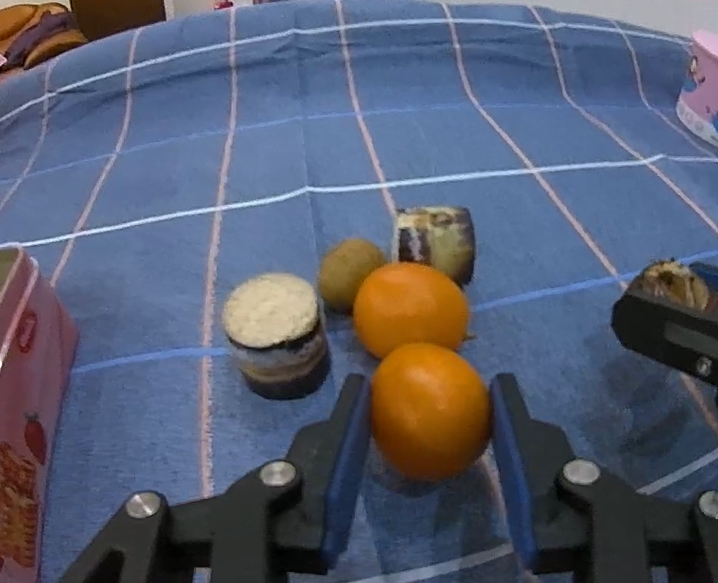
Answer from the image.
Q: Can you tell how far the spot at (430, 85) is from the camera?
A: Depth: 12.6 inches.
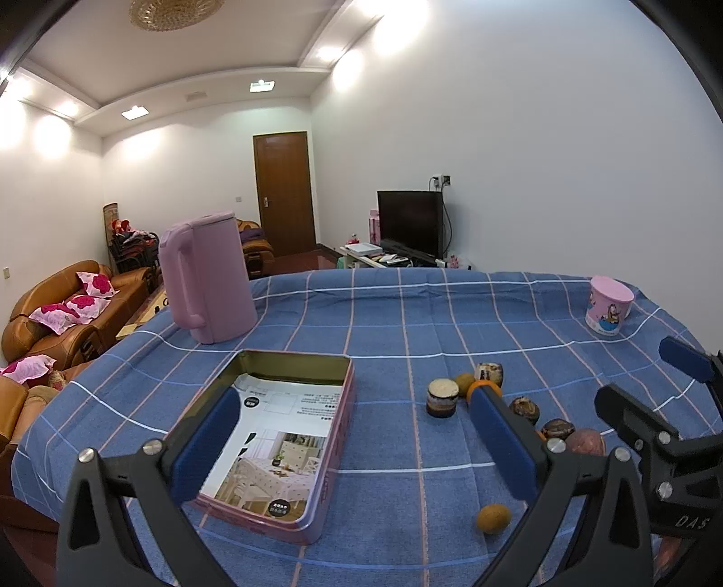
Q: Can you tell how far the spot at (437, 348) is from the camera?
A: Depth: 15.2 inches.
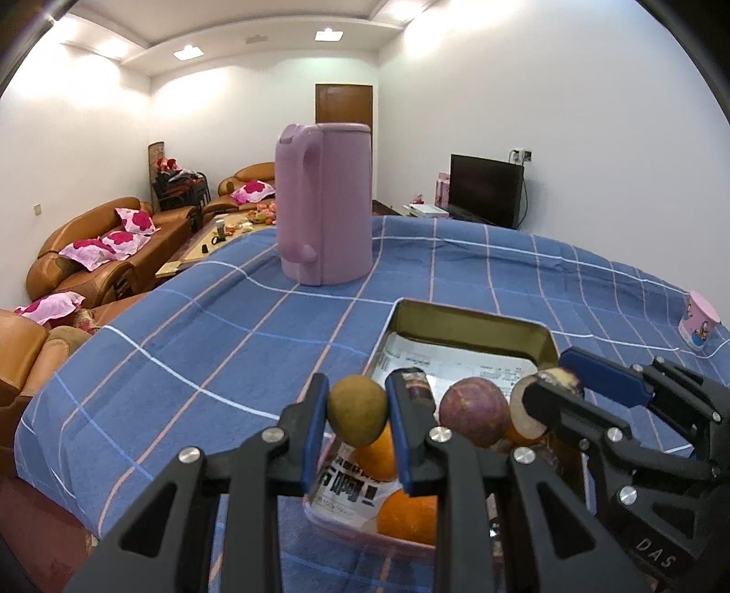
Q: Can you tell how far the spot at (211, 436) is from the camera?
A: Depth: 6.7 inches.
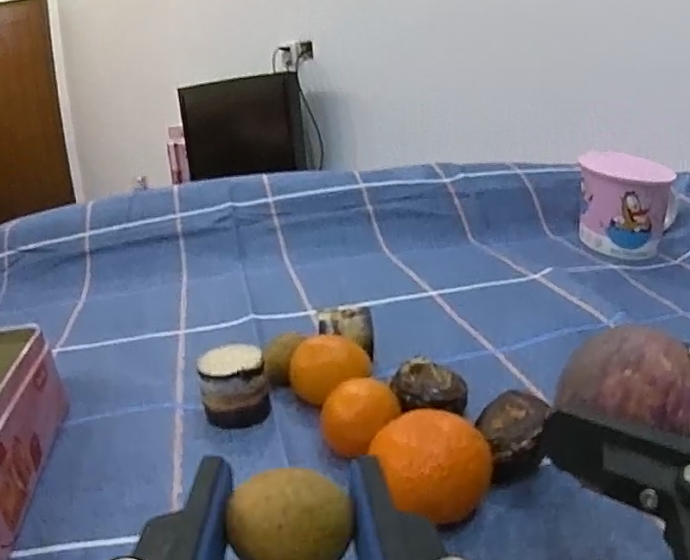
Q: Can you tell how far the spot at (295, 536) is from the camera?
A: Depth: 3.6 inches.
